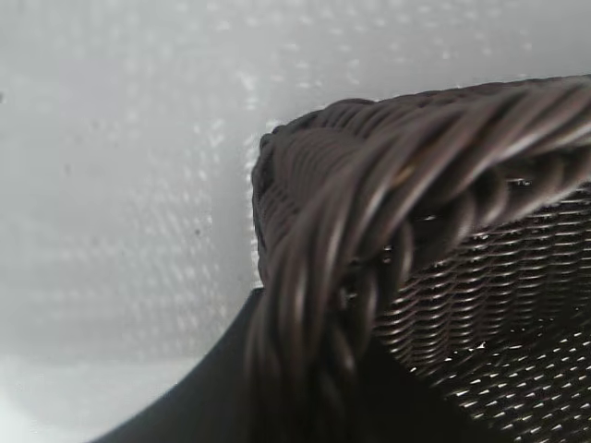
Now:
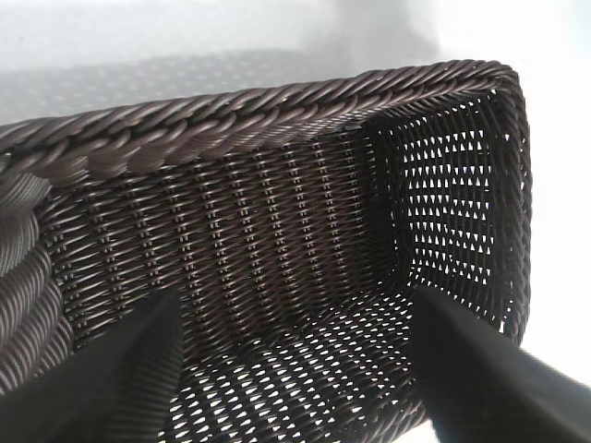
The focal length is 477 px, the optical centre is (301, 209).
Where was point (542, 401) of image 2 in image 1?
on the gripper
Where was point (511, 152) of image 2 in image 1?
out of view
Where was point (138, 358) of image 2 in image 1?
on the gripper
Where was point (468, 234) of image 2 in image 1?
out of view
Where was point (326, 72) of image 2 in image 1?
out of view
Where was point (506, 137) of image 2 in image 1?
out of view
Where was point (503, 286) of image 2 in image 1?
out of view
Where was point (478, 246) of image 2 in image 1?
out of view
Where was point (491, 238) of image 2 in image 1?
out of view
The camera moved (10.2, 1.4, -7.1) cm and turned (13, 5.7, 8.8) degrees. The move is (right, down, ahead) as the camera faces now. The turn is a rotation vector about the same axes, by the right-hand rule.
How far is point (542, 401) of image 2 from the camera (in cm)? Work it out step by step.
Match in image 1: it moves with the camera, so can't triangulate
Estimated depth ≈ 7.3 cm
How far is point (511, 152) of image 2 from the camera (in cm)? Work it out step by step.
Match in image 1: out of view, so can't triangulate
Estimated depth ≈ 26.0 cm
